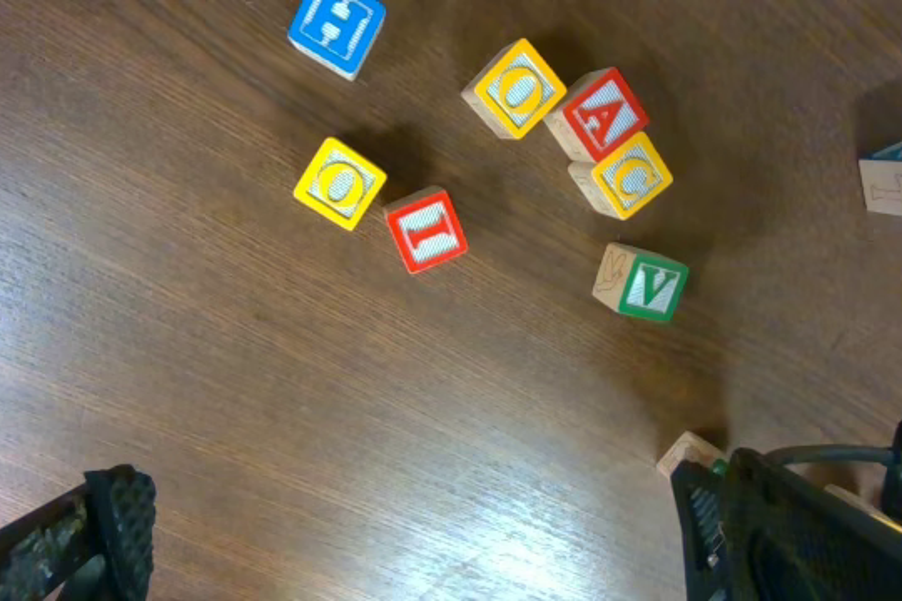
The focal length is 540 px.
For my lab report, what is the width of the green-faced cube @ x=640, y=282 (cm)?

3.9 cm wide.

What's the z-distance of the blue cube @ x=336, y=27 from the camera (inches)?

The blue cube @ x=336, y=27 sits about 8.5 in away.

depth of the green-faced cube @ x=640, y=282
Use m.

Around 0.263 m.

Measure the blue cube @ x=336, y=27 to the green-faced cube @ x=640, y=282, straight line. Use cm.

About 17.9 cm apart.

